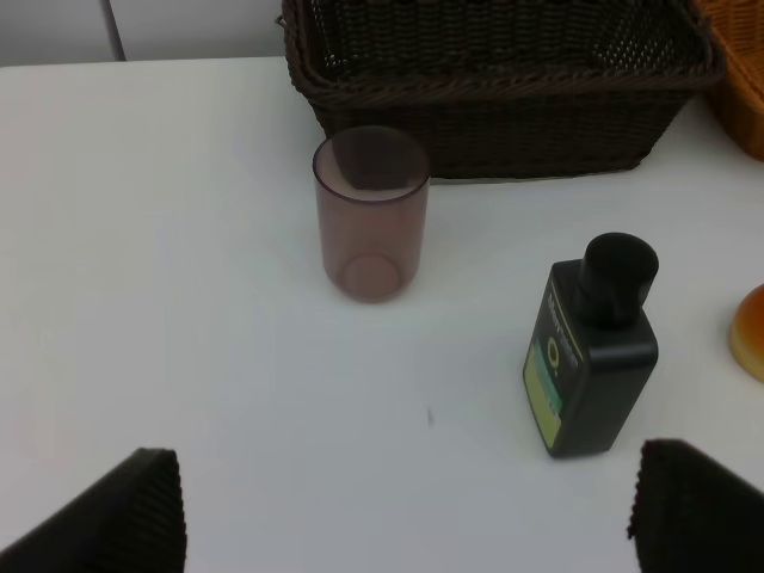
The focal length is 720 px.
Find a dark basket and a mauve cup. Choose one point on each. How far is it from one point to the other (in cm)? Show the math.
Dark basket: pixel (510, 88), depth ≈ 46.2 cm
Mauve cup: pixel (373, 170), depth ≈ 43.8 cm
Gap across the image ≈ 10.3 cm
Depth gap = 46.2 - 43.8 = 2.4 cm
Total distance = √(gap across the image² + depth gap²) = √(10.3² + 2.4²) = 10.6 cm
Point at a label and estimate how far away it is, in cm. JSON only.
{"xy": [555, 358], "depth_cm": 37.3}
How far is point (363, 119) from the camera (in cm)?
47.2
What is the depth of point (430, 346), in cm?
45.2
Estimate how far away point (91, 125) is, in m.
0.574
